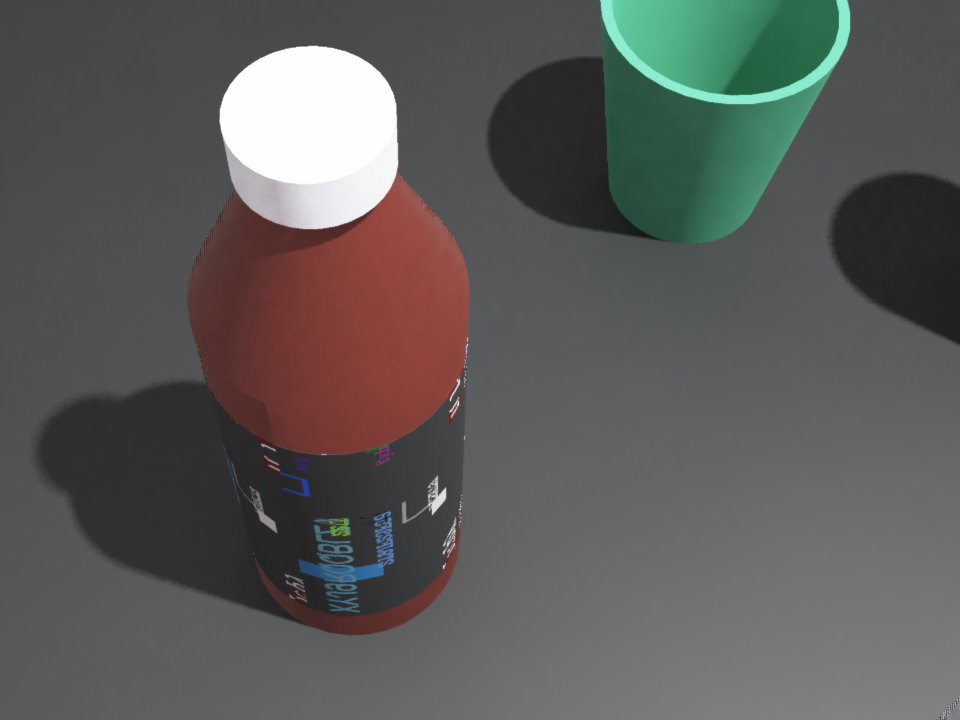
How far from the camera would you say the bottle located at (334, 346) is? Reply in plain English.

Maybe 27.5 cm.

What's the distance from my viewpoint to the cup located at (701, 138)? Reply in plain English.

Approximately 40.4 cm.

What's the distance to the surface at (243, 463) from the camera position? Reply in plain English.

Close to 32.2 cm.

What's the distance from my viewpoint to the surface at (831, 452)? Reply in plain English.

It's roughly 42.6 cm from the lens.

